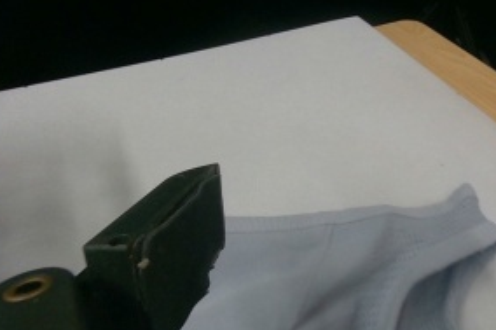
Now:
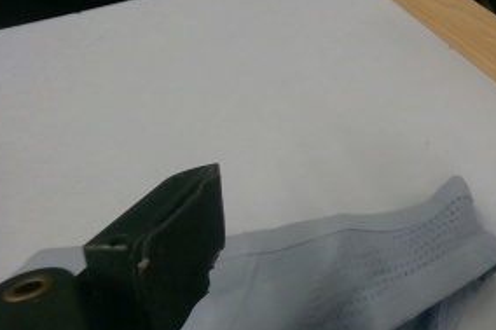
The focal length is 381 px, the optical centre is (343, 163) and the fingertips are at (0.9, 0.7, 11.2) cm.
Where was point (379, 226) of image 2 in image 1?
[411, 214]
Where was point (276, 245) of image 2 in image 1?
[341, 220]
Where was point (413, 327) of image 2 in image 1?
[437, 287]
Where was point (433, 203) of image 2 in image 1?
[449, 202]
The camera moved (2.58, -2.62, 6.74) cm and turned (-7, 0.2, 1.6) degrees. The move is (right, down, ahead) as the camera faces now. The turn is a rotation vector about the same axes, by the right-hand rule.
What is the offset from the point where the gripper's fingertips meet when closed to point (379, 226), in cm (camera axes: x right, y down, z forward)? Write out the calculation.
Same point in image 1: (411, 214)
Lens distortion: small
Corrected for the turn = (411, 214) rotated by (7, -0.2, -1.6) degrees = (410, 165)
Parallax in y = 165 − 226 = -61 px
Pixels from centre = 165 − 163 = 2 px
Depth = (focal length × move down − pixels from centre × move ahead) / parallax = (381 × (-2.62) − 2 × 6.74) / (-61) = (-998.22 − 13.48) / (-61) = -1011.7 / (-61) = 16.6 cm
Right of the camera = (x − centre x) × depth / focal length = (379 − 343) × 16.6 / 381 = 1.6 cm
Down from the camera = (y − centre y) × depth / focal length = (226 − 163) × 16.6 / 381 = 2.7 cm
Offset = (right, down, depth) − fingertips = (1.6, 2.7, 16.6) − (0.9, 0.7, 11.2) = (0.7, 2.0, 5.4) cm
Between the fingers? no
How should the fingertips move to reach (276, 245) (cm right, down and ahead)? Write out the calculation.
Same point in image 1: (341, 220)
Lens distortion: small
Corrected for the turn = (341, 220) rotated by (7, -0.2, -1.6) degrees = (341, 173)
Parallax in y = 173 − 245 = -72 px
Pixels from centre = 173 − 163 = 10 px
Depth = (focal length × move down − pixels from centre × move ahead) / parallax = (381 × (-2.62) − 10 × 6.74) / (-72) = (-998.22 − 67.4) / (-72) = -1065.62 / (-72) = 14.8 cm
Right of the camera = (x − centre x) × depth / focal length = (276 − 343) × 14.8 / 381 = -2.6 cm
Down from the camera = (y − centre y) × depth / focal length = (245 − 163) × 14.8 / 381 = 3.2 cm
Offset = (right, down, depth) − fingertips = (-2.6, 3.2, 14.8) − (0.9, 0.7, 11.2) = (-3.5, 2.5, 3.6) cm
Between the fingers? no
